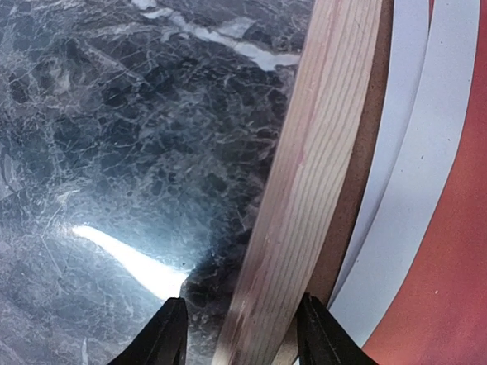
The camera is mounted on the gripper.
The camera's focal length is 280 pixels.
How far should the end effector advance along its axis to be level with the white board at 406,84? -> 3.0 cm.
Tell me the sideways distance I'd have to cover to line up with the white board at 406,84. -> 5.9 cm right.
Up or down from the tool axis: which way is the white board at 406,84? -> Up.
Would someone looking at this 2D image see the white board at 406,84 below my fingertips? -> No.
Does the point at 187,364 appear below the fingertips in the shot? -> Yes.
